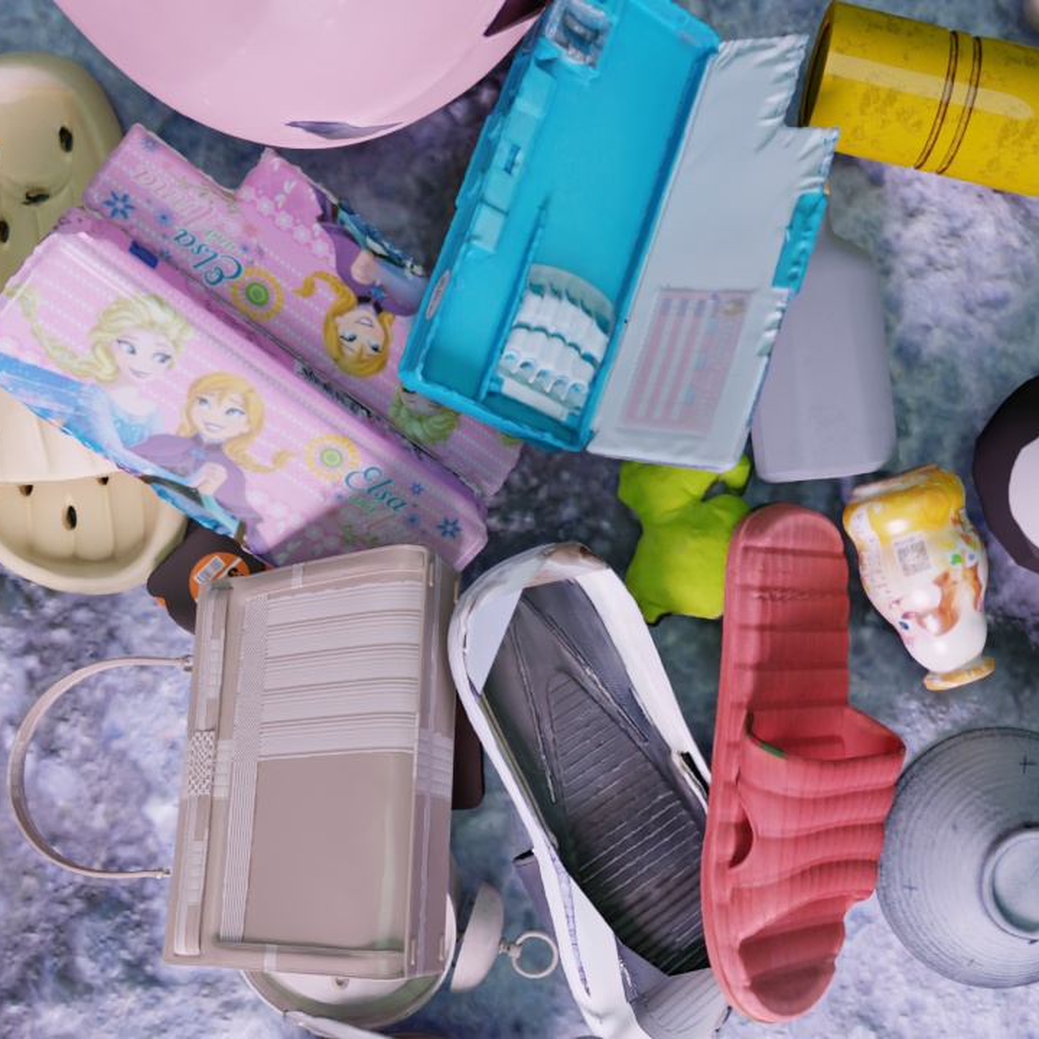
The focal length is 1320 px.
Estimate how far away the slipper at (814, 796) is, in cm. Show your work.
Edges: (824, 514), (778, 1022)
True size across the view ≈ 24.5 cm
Size in the image = sqrt((824 - 778)^2 + (1022 - 514)^2) = 510 px
Depth = focal length * true size / size in the image = 1320 * 24.5 / 510 = 63.4 cm
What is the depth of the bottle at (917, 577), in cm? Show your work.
Edges: (894, 475), (961, 686)
True size across the view ≈ 11.1 cm
Size in the image = sqrt((961 - 894)^2 + (686 - 475)^2) = 221 px
Depth = focal length * true size / size in the image = 1320 * 11.1 / 221 = 66.3 cm
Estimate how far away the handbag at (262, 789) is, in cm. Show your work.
Edges: (8, 766), (456, 766)
True size across the view ≈ 19.6 cm
Size in the image = 456 - 8 = 448 px
Depth = focal length * true size / size in the image = 1320 * 19.6 / 448 = 57.8 cm
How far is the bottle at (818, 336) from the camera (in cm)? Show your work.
Edges: (822, 223), (839, 478)
True size across the view ≈ 12.8 cm
Size in the image = sqrt((839 - 822)^2 + (478 - 223)^2) = 256 px
Depth = focal length * true size / size in the image = 1320 * 12.8 / 256 = 66.0 cm
